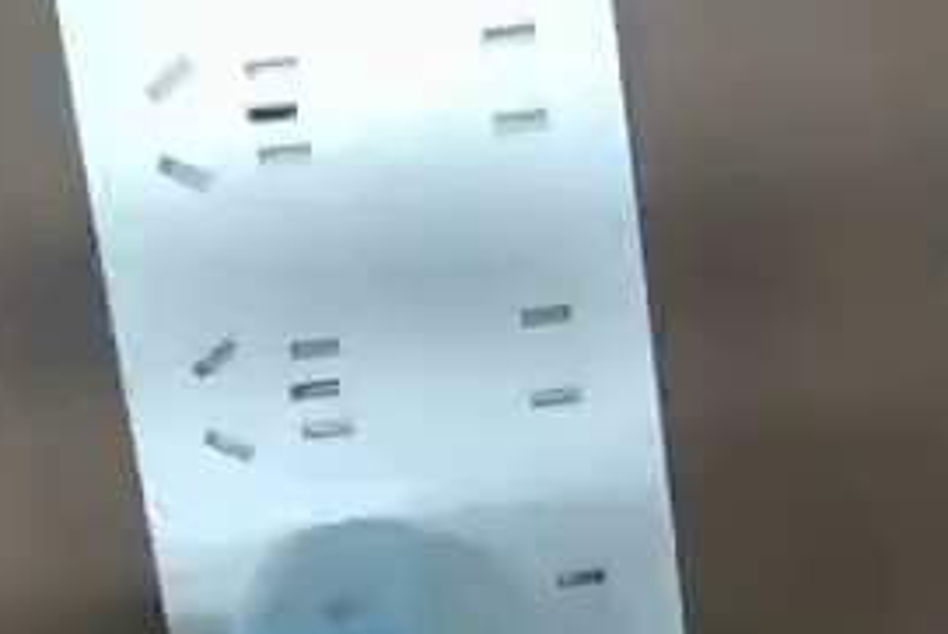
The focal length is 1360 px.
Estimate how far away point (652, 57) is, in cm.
22.1
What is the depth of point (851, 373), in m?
0.23
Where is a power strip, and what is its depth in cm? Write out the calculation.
Location: (355, 211)
Endpoints: (97, 229), (632, 144)
Apparent span = sqrt((632 - 97)^2 + (229 - 144)^2) = 542 px
Physical span ≈ 8.1 cm
Depth = focal length * physical span / apparent span = 1360 * 8.1 / 542 = 20.3 cm
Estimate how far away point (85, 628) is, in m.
0.24
